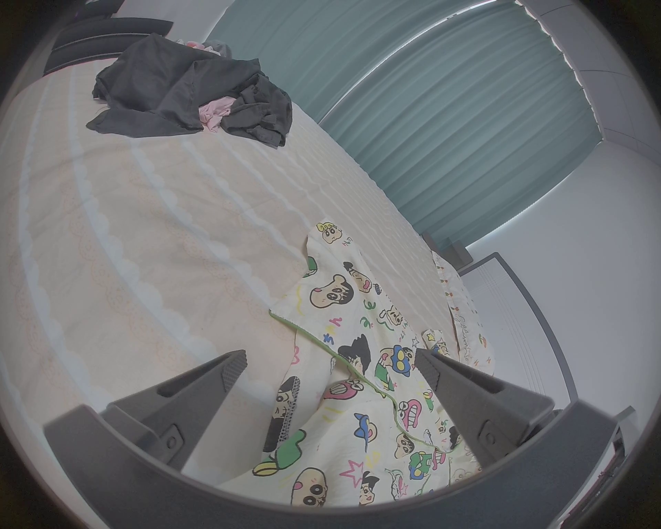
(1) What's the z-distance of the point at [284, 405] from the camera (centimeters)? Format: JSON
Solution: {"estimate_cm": 12.2}
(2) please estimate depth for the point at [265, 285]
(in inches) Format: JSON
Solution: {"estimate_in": 6.9}
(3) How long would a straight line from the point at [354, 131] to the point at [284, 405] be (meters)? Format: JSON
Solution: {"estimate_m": 1.545}
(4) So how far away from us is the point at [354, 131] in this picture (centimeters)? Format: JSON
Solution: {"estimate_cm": 115.3}
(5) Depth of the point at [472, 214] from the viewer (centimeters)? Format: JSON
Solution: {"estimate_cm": 127.7}
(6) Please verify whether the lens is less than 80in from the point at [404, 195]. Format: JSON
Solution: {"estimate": true}
